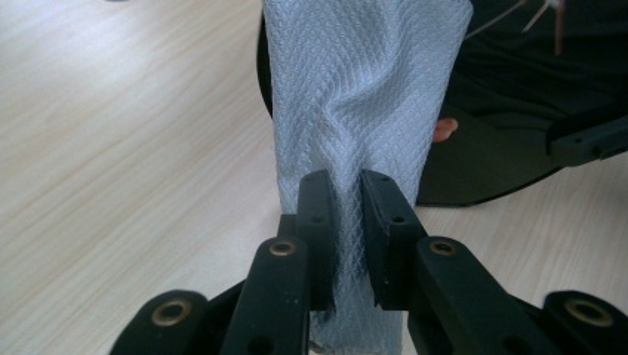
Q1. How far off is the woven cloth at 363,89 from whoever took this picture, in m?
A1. Looks like 0.099 m.

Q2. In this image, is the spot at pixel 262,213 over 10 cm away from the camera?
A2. Yes

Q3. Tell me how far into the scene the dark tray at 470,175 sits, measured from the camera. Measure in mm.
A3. It's about 218 mm away.

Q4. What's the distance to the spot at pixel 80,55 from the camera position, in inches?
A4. The camera is 10.6 in from the spot at pixel 80,55.

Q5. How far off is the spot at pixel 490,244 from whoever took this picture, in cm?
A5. It's about 23.5 cm away.

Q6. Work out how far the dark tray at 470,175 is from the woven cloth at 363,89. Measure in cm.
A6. Just about 15.2 cm.

